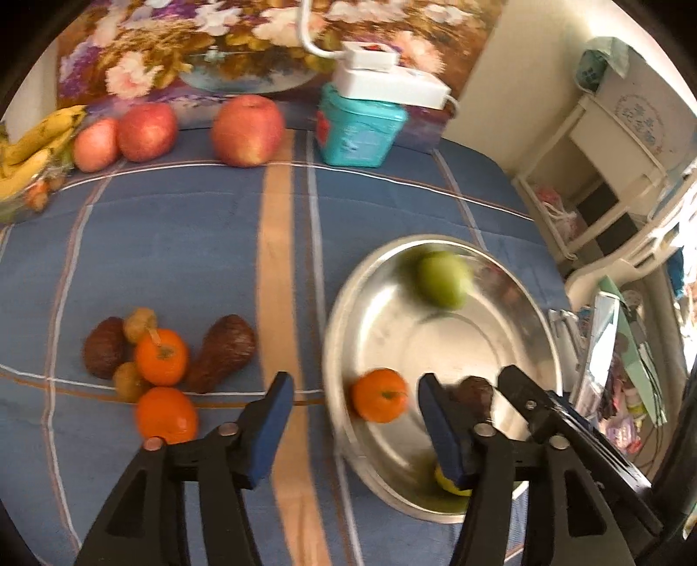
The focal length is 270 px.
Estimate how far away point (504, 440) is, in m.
0.065
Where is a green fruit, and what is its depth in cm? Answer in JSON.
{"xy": [442, 281], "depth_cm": 20.3}
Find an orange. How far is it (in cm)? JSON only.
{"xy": [380, 401], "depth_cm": 15.1}
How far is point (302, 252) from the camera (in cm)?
19.8
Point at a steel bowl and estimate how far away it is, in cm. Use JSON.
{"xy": [375, 314], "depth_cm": 19.7}
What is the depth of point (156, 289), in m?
0.156
